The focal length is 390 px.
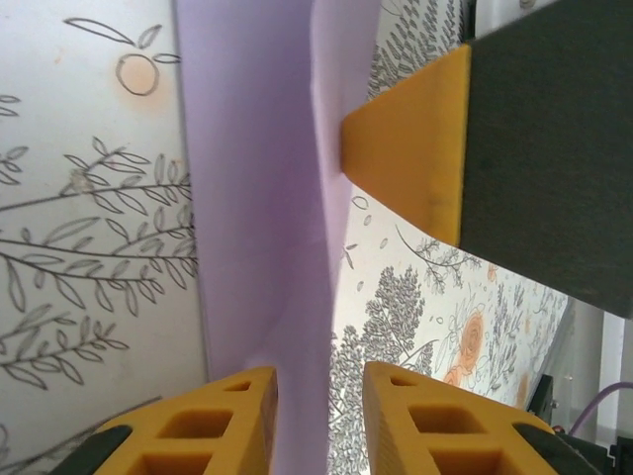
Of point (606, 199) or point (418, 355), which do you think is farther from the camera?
point (418, 355)

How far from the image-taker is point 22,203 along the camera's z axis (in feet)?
0.214

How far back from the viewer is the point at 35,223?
67 mm

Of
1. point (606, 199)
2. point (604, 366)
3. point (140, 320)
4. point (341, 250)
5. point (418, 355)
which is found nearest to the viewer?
point (606, 199)

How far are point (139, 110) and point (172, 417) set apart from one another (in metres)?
0.060

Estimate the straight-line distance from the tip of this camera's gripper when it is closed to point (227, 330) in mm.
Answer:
27

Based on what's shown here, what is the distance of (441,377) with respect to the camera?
0.213 meters

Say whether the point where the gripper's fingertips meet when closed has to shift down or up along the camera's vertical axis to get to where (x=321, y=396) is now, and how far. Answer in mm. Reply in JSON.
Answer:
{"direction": "down", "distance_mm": 19}

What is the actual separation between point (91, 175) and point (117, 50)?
0.081 ft

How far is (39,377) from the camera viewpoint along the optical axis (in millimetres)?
69

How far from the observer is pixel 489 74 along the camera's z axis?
6.4 centimetres

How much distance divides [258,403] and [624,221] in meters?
0.069

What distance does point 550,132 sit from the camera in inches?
2.46

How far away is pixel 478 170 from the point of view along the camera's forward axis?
0.069 meters

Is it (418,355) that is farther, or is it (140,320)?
(418,355)

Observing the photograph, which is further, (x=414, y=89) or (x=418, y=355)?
(x=418, y=355)

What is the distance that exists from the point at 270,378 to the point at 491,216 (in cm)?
5.6

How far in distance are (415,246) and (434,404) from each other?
0.112 metres

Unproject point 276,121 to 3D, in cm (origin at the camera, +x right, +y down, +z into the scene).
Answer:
(-1.0, -3.1, 10.5)

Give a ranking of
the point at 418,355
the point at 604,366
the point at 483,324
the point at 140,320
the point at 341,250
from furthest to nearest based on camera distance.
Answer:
the point at 604,366, the point at 483,324, the point at 418,355, the point at 341,250, the point at 140,320

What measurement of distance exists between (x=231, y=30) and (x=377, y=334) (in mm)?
119

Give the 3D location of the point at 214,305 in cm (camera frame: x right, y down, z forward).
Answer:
(-2.4, 1.7, 9.6)

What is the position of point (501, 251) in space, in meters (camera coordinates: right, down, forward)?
(0.035, 0.003, 0.071)

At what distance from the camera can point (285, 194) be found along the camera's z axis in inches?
4.29

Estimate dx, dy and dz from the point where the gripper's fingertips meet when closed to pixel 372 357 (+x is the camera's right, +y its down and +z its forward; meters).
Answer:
(0.022, 0.013, 0.062)

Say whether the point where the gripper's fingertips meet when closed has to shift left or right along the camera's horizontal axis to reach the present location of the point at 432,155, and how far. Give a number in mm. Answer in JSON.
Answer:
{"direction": "right", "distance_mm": 20}

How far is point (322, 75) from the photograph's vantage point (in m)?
0.114
